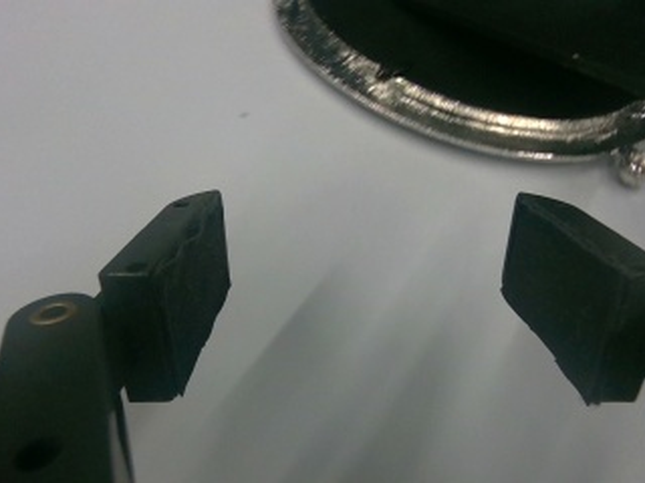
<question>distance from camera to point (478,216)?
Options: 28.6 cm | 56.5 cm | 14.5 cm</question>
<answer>14.5 cm</answer>
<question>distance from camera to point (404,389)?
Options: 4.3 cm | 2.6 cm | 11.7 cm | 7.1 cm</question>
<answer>11.7 cm</answer>
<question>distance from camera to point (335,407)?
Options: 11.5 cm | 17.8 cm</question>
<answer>11.5 cm</answer>
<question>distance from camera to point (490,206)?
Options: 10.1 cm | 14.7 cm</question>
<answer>14.7 cm</answer>
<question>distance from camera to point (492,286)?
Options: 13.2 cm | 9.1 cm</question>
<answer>13.2 cm</answer>
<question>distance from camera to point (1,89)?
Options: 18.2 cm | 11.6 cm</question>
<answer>18.2 cm</answer>
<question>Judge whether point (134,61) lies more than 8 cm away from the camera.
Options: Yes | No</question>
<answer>Yes</answer>
